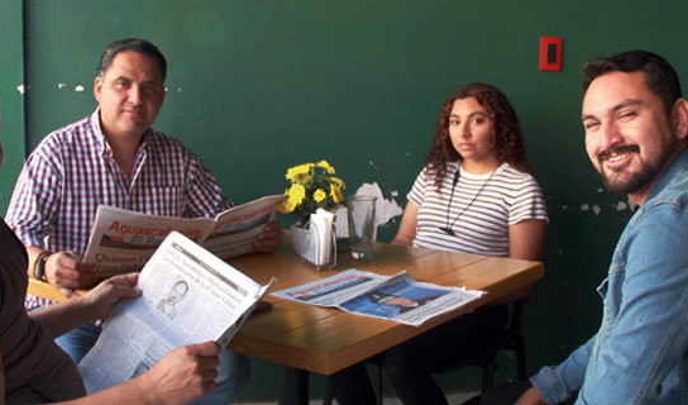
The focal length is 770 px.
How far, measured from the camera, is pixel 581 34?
10.4 feet

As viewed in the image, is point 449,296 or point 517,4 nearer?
point 449,296

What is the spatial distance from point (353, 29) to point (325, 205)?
3.68 feet

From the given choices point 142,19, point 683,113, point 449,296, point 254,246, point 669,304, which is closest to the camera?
point 669,304

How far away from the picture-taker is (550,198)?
3233mm

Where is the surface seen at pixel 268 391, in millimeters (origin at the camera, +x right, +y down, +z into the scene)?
(-308, 771, 3104)

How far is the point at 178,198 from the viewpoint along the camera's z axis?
258 cm

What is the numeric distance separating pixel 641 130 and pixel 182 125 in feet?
6.14

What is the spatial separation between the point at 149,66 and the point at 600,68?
4.82ft

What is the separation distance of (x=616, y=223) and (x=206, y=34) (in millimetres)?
1847

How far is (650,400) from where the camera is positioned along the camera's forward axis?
128cm

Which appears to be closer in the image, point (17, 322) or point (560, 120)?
point (17, 322)

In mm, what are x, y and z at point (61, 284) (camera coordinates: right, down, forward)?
(-673, 194, 1791)

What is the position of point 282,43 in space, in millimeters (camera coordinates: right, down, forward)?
(-238, -612, 2960)

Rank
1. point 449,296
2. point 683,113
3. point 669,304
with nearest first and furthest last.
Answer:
point 669,304 → point 683,113 → point 449,296

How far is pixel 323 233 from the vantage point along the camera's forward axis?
2.06m

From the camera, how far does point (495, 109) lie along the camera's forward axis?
2787mm

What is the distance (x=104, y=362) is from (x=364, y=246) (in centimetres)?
94

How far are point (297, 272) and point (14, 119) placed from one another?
1359mm

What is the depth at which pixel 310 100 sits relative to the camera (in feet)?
9.88

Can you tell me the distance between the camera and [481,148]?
9.20ft

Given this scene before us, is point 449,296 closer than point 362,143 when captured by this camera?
Yes

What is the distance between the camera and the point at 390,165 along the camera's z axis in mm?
3110
